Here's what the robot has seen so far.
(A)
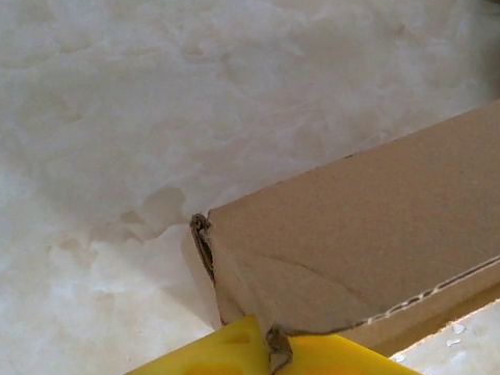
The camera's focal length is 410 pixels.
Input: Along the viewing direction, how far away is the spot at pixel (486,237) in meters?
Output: approx. 0.086 m
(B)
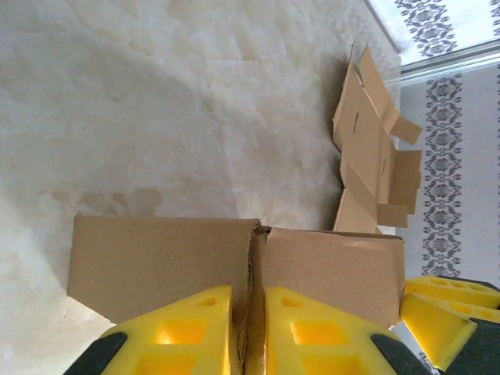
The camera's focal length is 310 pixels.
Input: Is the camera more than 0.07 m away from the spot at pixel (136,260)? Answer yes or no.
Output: yes
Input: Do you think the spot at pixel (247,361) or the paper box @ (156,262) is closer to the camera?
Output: the spot at pixel (247,361)
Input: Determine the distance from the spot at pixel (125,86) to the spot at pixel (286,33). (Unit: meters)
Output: approx. 0.231 m
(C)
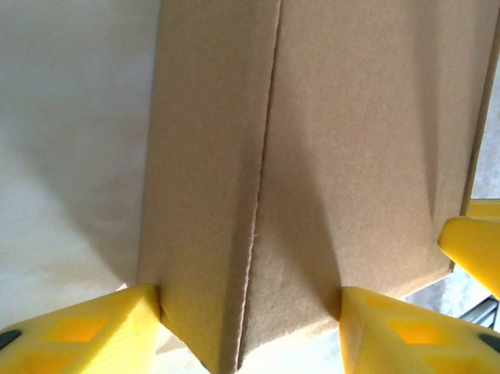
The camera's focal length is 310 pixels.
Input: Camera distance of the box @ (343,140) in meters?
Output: approx. 0.085 m
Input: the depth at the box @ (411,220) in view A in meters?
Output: approx. 0.092 m
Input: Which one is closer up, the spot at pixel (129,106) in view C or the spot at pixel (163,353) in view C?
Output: the spot at pixel (129,106) in view C
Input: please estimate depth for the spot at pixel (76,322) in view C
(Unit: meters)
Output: approx. 0.071 m
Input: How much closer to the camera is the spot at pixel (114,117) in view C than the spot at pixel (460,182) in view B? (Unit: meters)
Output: 0.564 m
